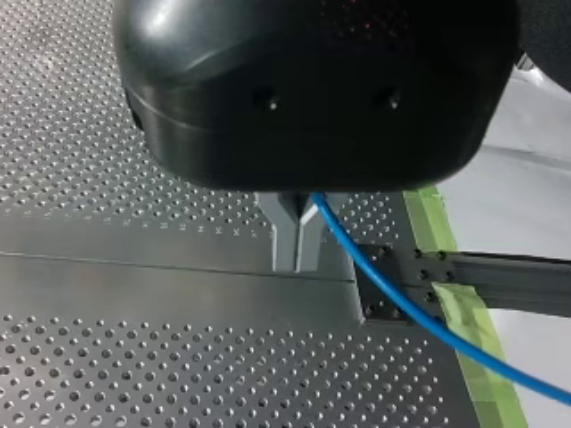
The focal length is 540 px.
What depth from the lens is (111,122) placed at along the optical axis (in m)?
0.670

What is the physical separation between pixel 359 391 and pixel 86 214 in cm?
33.0

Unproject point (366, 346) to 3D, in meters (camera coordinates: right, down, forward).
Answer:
(0.080, 0.131, 0.535)

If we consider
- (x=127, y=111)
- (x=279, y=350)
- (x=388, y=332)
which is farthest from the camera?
(x=127, y=111)

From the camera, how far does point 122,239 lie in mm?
555

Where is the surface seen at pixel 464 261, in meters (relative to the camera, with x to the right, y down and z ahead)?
(0.210, 0.056, 0.649)

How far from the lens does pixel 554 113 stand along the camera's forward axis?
924mm

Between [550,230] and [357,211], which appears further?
[550,230]

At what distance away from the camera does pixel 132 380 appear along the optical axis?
0.459 meters

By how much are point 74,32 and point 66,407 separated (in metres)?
0.558

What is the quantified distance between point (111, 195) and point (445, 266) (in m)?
0.385

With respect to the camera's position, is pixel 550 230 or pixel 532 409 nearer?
pixel 532 409

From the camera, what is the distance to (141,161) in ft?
2.087

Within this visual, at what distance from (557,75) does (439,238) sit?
1.768 feet

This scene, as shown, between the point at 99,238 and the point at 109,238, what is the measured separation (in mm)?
11

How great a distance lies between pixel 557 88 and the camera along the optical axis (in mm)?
997

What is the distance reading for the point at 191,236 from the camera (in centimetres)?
58.0

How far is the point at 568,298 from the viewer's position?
646 mm

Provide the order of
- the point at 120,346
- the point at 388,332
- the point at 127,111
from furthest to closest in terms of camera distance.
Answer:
the point at 127,111
the point at 388,332
the point at 120,346

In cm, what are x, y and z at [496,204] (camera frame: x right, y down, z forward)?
(27.6, -1.2, 72.9)

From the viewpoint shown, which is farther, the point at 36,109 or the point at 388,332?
the point at 36,109

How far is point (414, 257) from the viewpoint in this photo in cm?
62.9

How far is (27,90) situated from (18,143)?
100mm
